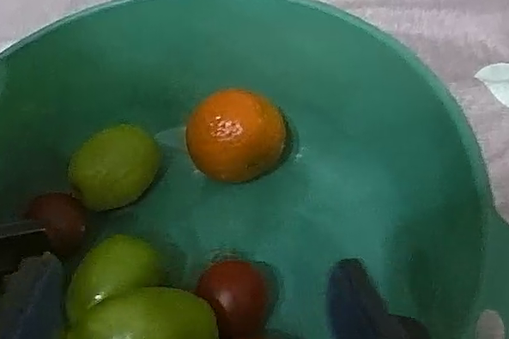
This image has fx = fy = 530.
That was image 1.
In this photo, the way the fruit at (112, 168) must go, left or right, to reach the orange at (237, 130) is right.
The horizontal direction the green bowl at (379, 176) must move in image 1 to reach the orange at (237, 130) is left.
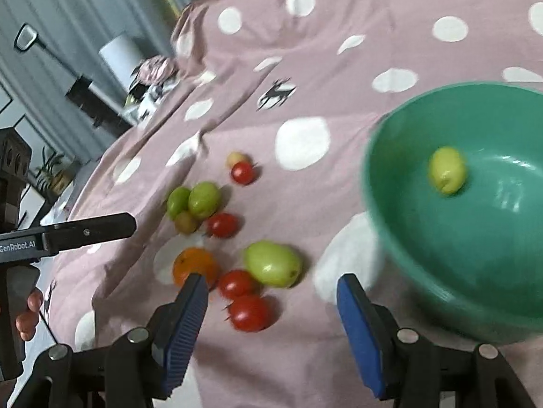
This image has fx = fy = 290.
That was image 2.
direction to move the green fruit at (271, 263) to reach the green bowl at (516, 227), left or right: right
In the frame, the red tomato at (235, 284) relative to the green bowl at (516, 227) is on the left.
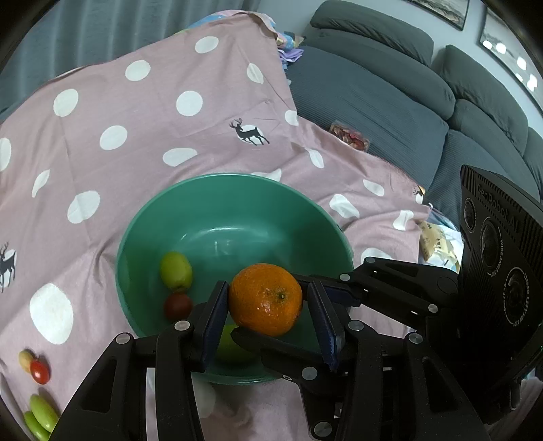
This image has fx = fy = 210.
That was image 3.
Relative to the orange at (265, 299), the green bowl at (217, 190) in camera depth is farther.
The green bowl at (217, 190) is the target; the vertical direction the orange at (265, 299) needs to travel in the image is up.
